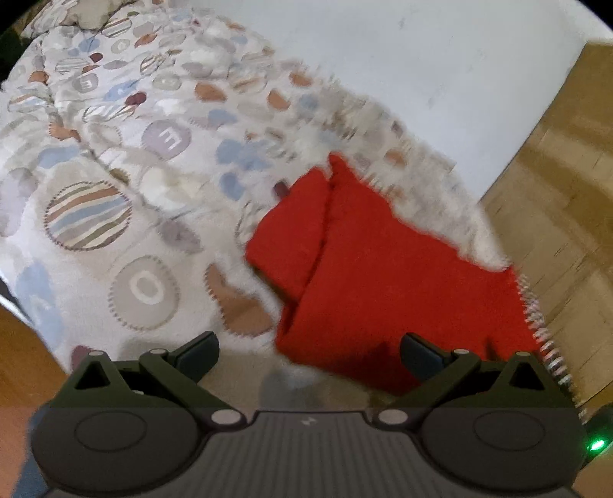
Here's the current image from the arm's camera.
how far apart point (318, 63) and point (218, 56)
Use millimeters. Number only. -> 1047
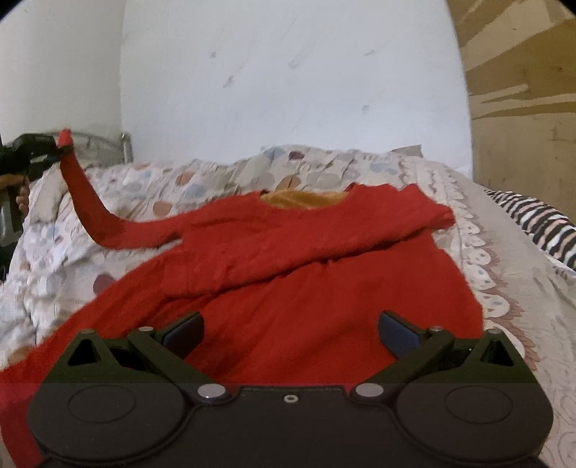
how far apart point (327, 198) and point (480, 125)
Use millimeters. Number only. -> 1191
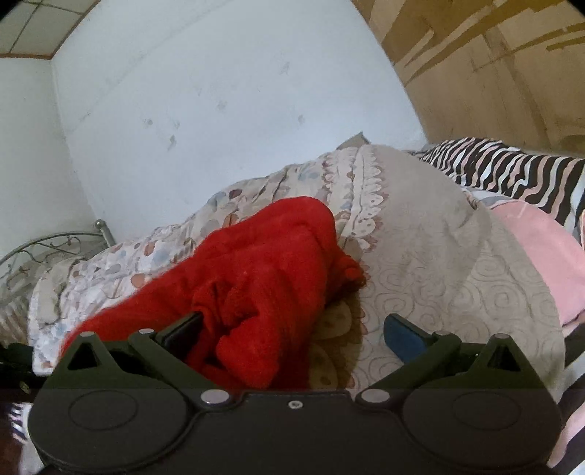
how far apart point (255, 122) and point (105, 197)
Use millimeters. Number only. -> 1316
